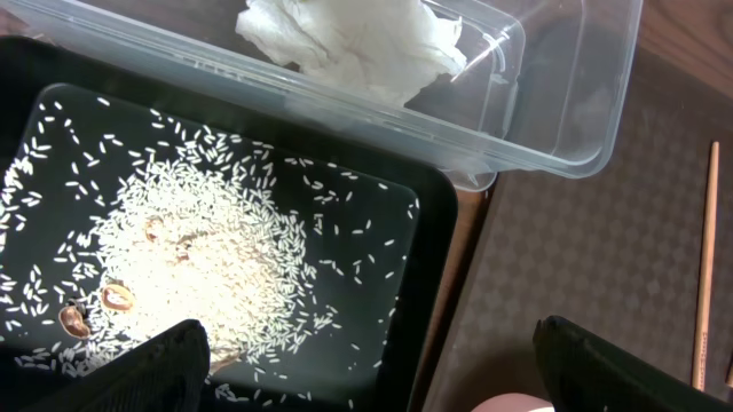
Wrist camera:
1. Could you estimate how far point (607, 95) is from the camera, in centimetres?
18.9 cm.
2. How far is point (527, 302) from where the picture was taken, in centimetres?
28.7 cm.
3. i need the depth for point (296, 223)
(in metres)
0.249 m.
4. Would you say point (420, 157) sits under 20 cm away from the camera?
No.
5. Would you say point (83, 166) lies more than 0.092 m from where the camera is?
Yes.
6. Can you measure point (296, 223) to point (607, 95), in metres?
0.194 m.
